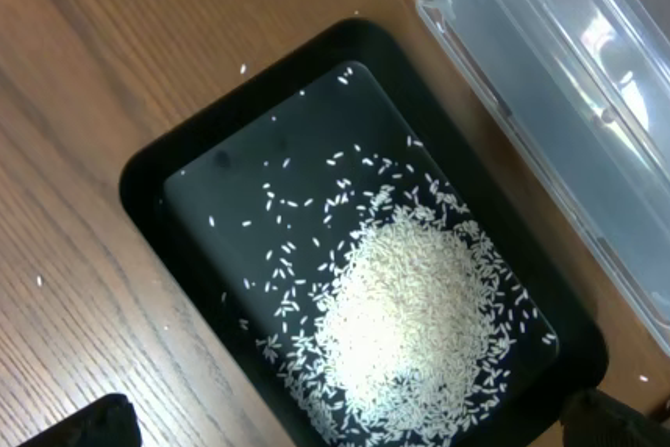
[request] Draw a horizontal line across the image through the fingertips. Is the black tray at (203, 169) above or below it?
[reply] Above.
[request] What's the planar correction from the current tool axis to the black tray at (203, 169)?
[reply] Left 0.091 meters, down 0.029 meters.
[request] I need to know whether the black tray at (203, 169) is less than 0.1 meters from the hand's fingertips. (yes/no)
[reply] No.
